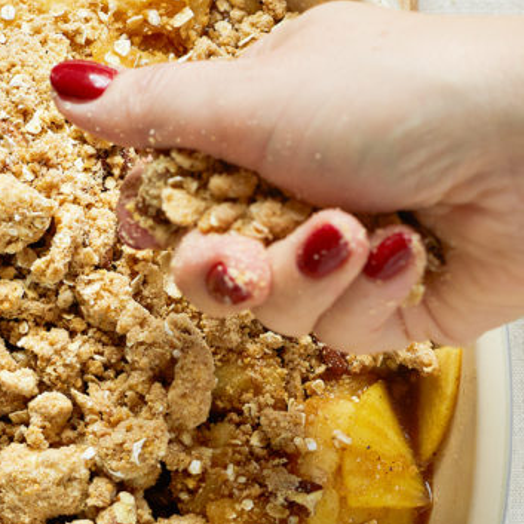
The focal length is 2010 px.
From point (391, 260) to the chopped pecan located at (128, 214) it is 7 cm.
The camera is separated from the apple crisp located at (54, 472) by 50 cm.
Measured in 3D, the distance from the apple crisp located at (54, 472) to point (478, 95) is 14 cm.
